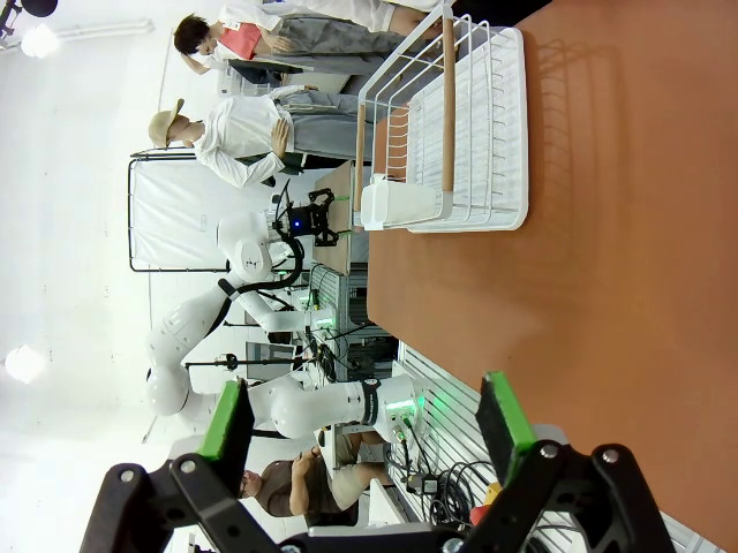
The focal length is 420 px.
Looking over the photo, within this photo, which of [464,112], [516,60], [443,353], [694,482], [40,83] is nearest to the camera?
[694,482]

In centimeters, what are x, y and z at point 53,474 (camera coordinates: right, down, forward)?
(-267.4, 160.3, 253.3)

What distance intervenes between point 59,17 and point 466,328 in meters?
4.370

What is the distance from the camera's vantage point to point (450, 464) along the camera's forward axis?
930 millimetres

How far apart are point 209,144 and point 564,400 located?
1842 millimetres

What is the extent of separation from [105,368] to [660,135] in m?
3.877

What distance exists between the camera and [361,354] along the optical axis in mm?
2504

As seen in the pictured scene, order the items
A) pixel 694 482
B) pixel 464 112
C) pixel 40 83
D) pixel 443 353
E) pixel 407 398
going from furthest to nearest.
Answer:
pixel 40 83, pixel 407 398, pixel 443 353, pixel 464 112, pixel 694 482

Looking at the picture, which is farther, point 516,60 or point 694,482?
point 516,60

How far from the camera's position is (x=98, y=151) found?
285.4 cm

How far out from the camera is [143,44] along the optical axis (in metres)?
2.833

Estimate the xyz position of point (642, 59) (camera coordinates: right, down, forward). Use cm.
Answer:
(29.6, -24.4, 33.5)

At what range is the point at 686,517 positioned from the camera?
269mm

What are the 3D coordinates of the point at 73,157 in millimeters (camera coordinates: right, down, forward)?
(-2508, -1079, 2786)

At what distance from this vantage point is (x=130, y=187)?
9.639 feet

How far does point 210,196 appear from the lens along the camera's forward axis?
3144mm

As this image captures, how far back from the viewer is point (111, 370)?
3096 millimetres

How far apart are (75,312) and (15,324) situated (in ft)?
2.264

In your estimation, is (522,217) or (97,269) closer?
(522,217)

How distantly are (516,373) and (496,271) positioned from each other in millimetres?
164

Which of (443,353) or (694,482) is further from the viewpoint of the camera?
(443,353)

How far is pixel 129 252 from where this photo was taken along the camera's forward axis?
9.889 feet

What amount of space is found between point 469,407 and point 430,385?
17.4 cm
